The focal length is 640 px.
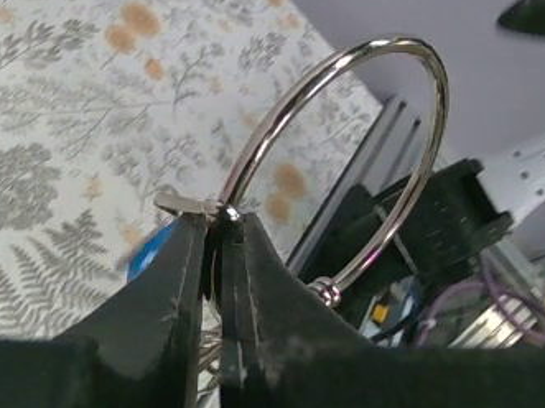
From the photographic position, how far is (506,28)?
21.0 centimetres

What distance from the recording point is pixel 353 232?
1.844 ft

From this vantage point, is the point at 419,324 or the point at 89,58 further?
the point at 419,324

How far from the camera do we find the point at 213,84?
59.2cm

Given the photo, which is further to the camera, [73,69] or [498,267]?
[498,267]

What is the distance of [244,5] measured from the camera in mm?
688

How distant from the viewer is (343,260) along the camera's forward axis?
1.848 ft

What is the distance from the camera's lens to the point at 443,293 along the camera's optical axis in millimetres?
668

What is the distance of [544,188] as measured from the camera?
50.6cm

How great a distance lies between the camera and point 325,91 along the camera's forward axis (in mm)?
720

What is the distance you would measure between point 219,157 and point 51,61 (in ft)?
0.531

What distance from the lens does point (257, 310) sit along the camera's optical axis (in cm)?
8.9

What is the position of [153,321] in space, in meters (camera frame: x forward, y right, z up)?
(0.084, -0.016, -0.015)

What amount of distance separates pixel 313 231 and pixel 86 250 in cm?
23.4

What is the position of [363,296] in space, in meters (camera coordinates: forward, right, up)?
(0.571, 0.077, -0.079)

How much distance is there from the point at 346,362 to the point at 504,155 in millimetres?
521

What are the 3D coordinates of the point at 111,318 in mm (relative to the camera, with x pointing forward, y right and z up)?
(85, -21, -15)

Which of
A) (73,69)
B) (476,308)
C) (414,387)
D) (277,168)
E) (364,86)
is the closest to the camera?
(414,387)

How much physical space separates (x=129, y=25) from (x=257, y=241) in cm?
47.3

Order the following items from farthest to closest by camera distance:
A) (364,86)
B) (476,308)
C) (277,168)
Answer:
1. (364,86)
2. (476,308)
3. (277,168)

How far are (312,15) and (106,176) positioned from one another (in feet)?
1.469

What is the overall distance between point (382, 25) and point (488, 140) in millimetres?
196

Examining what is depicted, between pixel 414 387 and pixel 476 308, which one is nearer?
pixel 414 387
